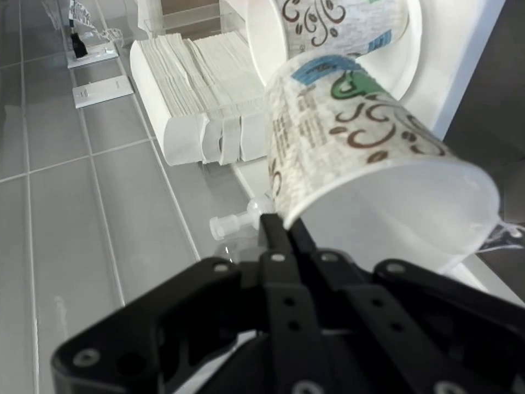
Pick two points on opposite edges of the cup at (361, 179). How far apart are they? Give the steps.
Real size ≈ 12.3 cm
Edges: (266, 98), (459, 263)
Apparent size = √((459 - 266)² + (263 - 98)²) = 254 px
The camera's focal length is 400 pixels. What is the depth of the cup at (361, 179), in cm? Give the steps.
Depth = focal length × real size / apparent size = 400 × 12.3 / 254 = 19.4 cm
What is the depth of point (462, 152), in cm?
38.4
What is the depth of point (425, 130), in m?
0.158
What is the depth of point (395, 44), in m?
0.342
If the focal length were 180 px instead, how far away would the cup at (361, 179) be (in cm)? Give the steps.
Depth = focal length × real size / apparent size = 180 × 12.3 / 254 = 8.7 cm
